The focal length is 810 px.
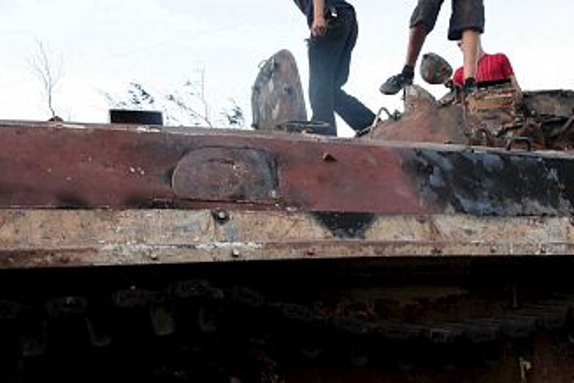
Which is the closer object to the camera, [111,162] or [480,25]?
[111,162]

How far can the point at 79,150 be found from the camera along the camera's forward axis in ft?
9.34

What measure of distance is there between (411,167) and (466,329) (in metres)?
0.72

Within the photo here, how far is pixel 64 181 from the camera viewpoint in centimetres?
275

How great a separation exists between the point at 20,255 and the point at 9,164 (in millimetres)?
420

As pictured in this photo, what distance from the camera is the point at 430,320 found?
3639mm

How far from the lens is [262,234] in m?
2.83

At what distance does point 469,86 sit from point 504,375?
89.7 inches

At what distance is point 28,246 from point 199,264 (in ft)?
1.89

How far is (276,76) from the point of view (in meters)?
4.82

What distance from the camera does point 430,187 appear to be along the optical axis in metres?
3.44

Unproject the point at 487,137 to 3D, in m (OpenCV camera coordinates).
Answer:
(1.09, -0.29, 4.43)

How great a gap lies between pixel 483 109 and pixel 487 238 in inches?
82.8

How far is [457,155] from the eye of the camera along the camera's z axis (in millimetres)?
3623

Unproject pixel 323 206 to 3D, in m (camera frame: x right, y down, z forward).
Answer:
(0.15, 0.06, 3.16)

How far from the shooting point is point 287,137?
3316 millimetres

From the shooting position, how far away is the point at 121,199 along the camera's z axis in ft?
9.22

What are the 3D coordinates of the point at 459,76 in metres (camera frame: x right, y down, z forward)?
(1.20, -0.79, 5.70)

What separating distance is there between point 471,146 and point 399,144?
564 mm
